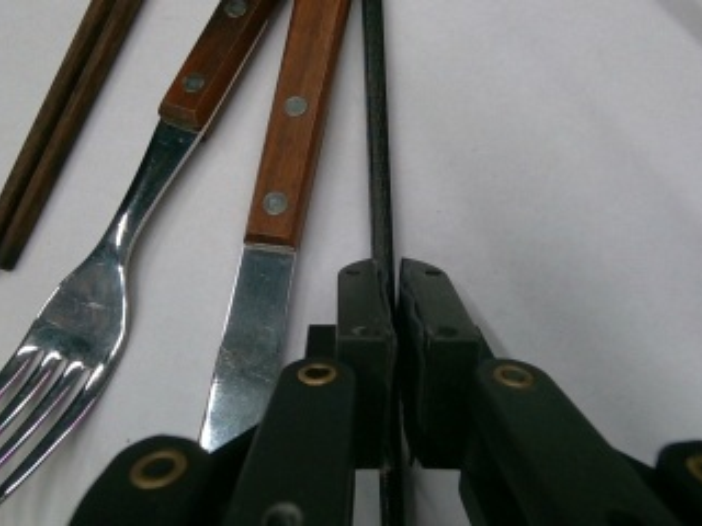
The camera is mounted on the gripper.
Operator: How far off is the thin black chopstick at column 376, row 132 from the wood-handled knife at column 286, row 141 (inches)?
Robot: 1.0 inches
Operator: The wood-handled knife at column 286, row 141 closer than 6 inches to the lens?
Robot: Yes
Operator: Please report the distance between the lens and point column 91, row 470. Use inches.
Robot: 3.9 inches
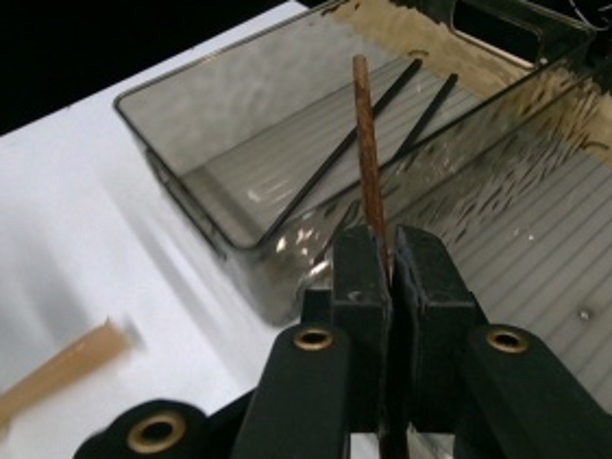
Operator: How far off is point column 462, row 242 from point column 473, row 251 (inches)?
Robot: 0.3 inches
Operator: Point column 506, row 138 closer than 20 inches to the lens?
Robot: Yes
Operator: Please report the distance between the lens and point column 312, row 364. Use inches.
Robot: 2.5 inches
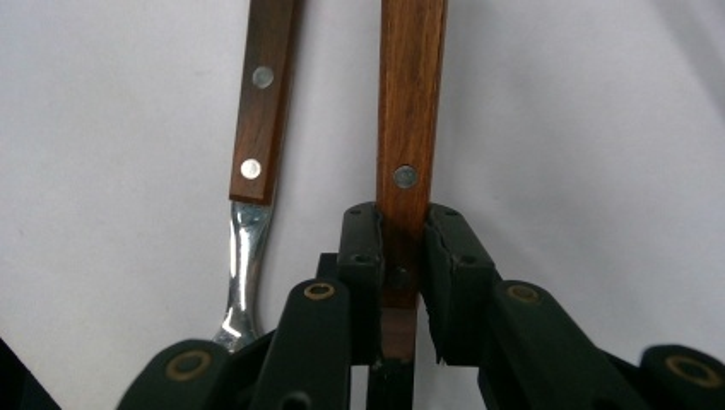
Operator: How far off is the knife at column 412, row 94 from the riveted wooden handle at column 264, row 94 (inches)?
Robot: 2.0 inches
Operator: The knife at column 412, row 94 closer than 4 inches to the lens?
Robot: Yes
Operator: Please report the distance between the lens and the riveted wooden handle at column 264, row 94. Use inches.
Robot: 4.3 inches
